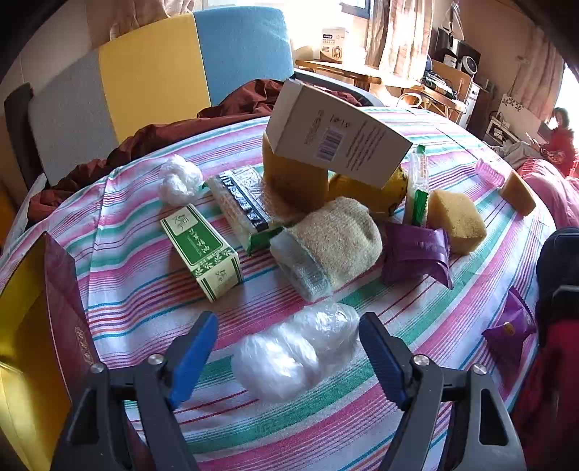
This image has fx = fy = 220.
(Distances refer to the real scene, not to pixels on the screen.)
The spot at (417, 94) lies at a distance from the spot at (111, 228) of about 1.220 meters.
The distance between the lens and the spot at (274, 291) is 0.155 meters.
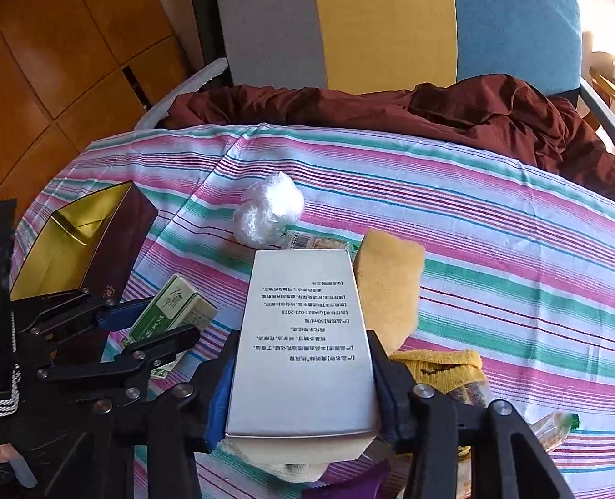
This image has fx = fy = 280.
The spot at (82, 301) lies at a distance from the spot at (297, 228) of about 0.187 meters.
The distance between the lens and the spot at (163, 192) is 0.320 meters.
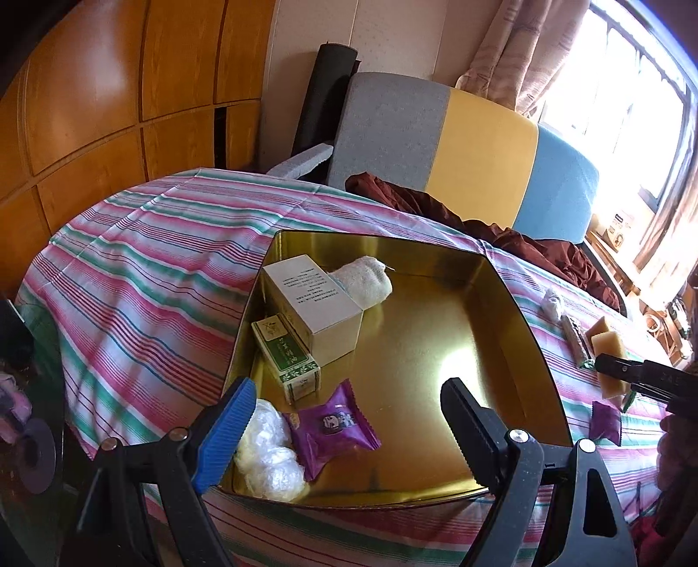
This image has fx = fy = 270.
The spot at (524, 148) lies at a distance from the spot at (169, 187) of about 1.150 meters.
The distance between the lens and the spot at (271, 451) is 0.144 meters.
